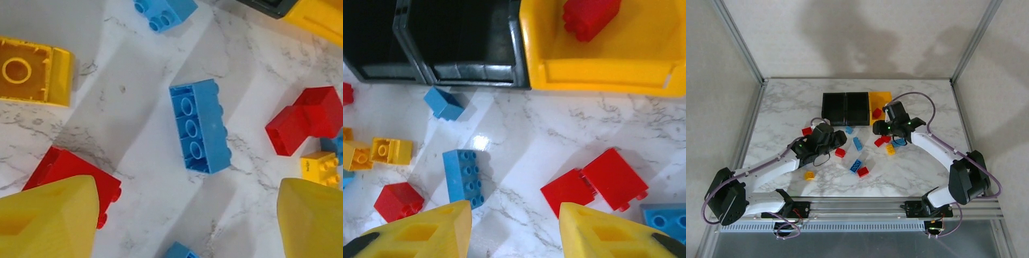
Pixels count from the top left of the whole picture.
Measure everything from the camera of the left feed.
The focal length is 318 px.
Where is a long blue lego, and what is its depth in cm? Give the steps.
Pixel: (200, 125)
Edges: (192, 83), (210, 173)
Span in pixels = sqrt((210 - 192)**2 + (173 - 83)**2) = 92 px
Actual span ~ 6.2 cm
Depth = focal length * actual span / span in pixels = 318 * 6.2 / 92 = 21.4 cm
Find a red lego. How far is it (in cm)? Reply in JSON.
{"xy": [77, 164], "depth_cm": 16.6}
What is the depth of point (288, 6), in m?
0.26
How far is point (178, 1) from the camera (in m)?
0.21
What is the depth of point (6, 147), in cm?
17.5
